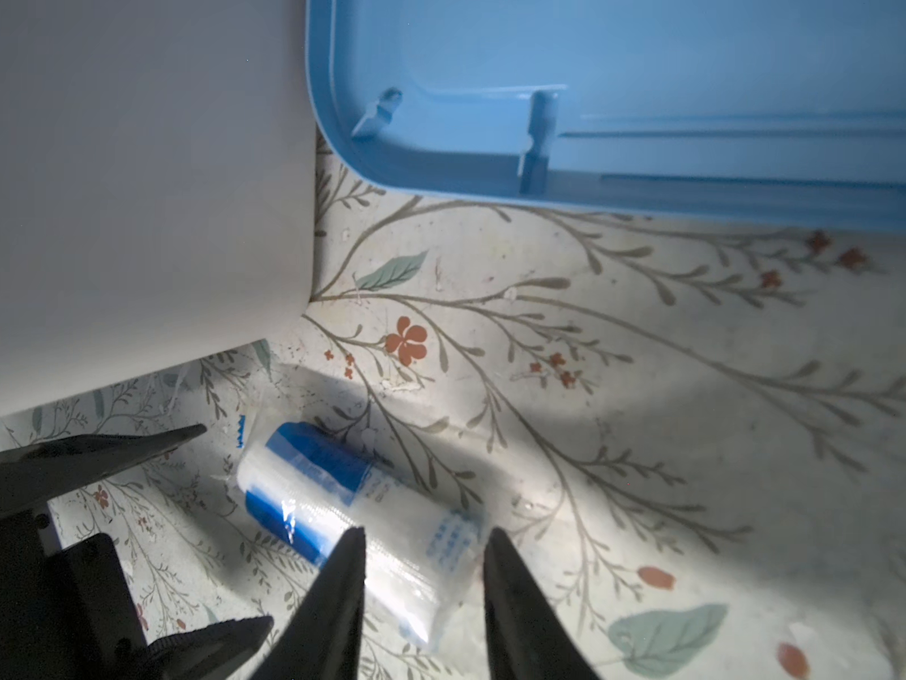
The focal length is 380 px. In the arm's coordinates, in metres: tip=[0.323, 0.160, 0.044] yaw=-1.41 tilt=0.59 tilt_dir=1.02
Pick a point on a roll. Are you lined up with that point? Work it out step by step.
Roll: at (324, 489)
Going straight down, the gripper lands at: (468, 485)
Error right in the picture ≈ -0.040 m
Error up in the picture ≈ 0.000 m
Picture right, in the arm's axes = (cos(yaw), sin(yaw)) = (cos(-1.41), sin(-1.41)) = (0.160, -0.987)
Picture up, in the arm's axes = (-sin(yaw), cos(yaw)) = (0.987, 0.160)
Move = error right × picture right + error up × picture up = -0.040 × (0.160, -0.987) + 0.000 × (0.987, 0.160) = (-0.006, 0.039) m
Goal = tip + move = (0.323, 0.160) + (-0.006, 0.039) = (0.317, 0.199) m
Distance to move = √((-0.006)² + 0.039²) = 0.039 m
Lined up (within 0.02 m)? 0.039 ≥ 0.02, so no
